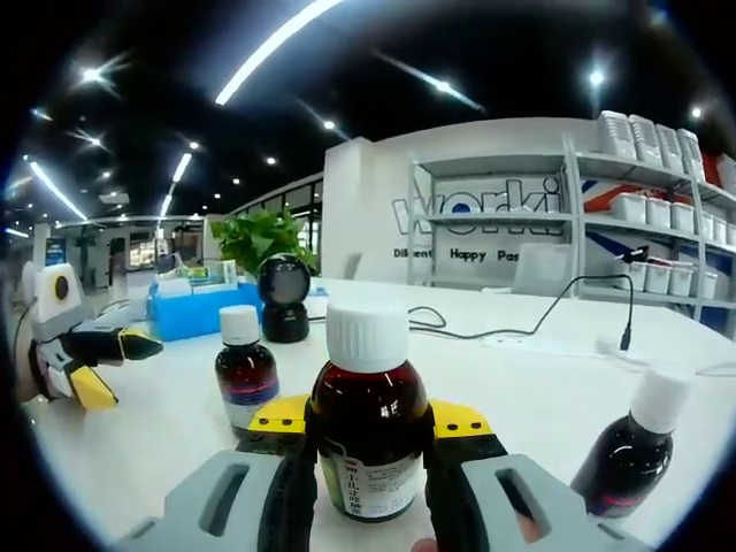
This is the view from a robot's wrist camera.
Query: When you look at this picture and think about how far things are from the camera, which would you say is nearer, the surface at column 222, row 207 or the white-capped medicine bottle at column 368, row 426? Format: JSON
Result: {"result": "white-capped medicine bottle at column 368, row 426"}
Query: How far back from the surface at column 227, row 457 is the surface at column 472, row 159 along the optical axis in centimeters? Format: JSON
Result: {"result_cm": 184.9}
Query: Say how much deeper the surface at column 286, row 153 sits than the surface at column 298, row 415. Measure in centimeters. Format: JSON
Result: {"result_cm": 350.6}
Query: Let me know whether the surface at column 301, row 366 is farther from the camera than 60 centimetres. Format: JSON
Result: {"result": false}
Query: Between the surface at column 283, row 97 and the white-capped medicine bottle at column 368, row 426, how far is it in centimeters? Format: JSON
Result: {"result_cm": 325.3}
